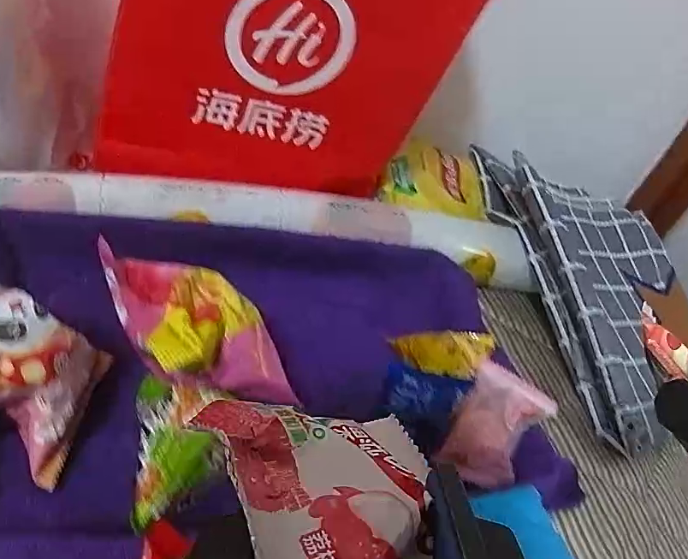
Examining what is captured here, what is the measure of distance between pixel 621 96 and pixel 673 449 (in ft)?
1.363

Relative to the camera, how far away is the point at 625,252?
553 millimetres

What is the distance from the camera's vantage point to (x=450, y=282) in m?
0.407

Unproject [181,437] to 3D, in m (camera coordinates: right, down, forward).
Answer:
(-0.065, 0.061, 0.195)

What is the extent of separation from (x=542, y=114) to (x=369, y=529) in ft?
1.868

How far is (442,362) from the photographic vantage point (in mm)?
292

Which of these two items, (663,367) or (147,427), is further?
(147,427)

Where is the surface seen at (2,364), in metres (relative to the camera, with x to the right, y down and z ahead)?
(-0.140, 0.030, 0.180)

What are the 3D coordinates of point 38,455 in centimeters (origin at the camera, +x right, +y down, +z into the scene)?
(-13.7, 7.4, 19.6)

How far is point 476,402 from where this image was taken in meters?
0.303

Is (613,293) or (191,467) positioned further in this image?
(613,293)

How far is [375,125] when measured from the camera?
38.6 cm

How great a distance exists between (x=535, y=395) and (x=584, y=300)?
6.25 inches

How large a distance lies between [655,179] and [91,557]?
77.6cm

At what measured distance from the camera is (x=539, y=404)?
289mm

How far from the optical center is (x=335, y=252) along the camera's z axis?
38.0cm

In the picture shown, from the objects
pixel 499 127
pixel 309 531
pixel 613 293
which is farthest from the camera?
pixel 499 127

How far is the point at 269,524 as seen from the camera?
3.42 inches

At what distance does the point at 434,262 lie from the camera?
0.411 metres

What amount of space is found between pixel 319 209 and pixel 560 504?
26.7 cm

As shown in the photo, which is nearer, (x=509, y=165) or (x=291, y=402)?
(x=291, y=402)

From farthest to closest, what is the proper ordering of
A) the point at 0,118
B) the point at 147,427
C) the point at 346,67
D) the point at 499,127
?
the point at 499,127 → the point at 346,67 → the point at 0,118 → the point at 147,427
